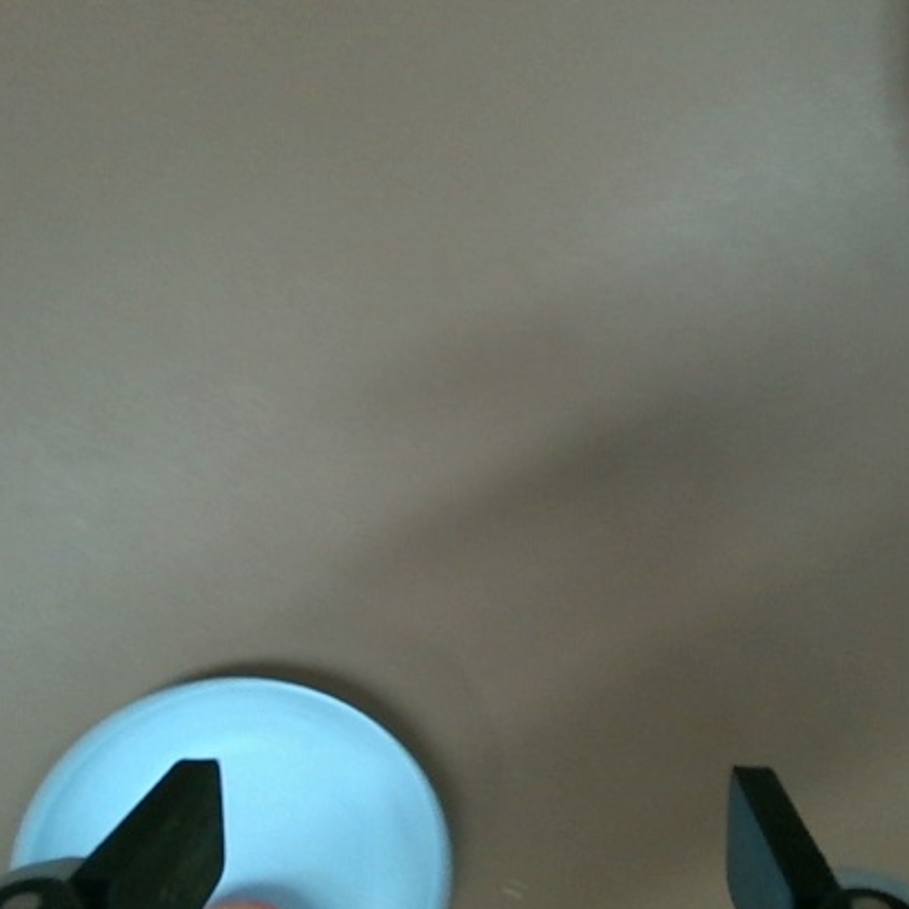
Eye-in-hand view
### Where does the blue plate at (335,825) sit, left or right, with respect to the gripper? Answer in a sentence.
Compared with the jaws, the blue plate at (335,825) is off to the left.

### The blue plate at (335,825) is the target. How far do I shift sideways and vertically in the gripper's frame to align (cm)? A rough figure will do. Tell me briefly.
Shift 9 centimetres left and 13 centimetres down.

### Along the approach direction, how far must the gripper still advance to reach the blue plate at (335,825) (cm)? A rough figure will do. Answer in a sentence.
The axial distance from the jaws to the blue plate at (335,825) is 26 centimetres.

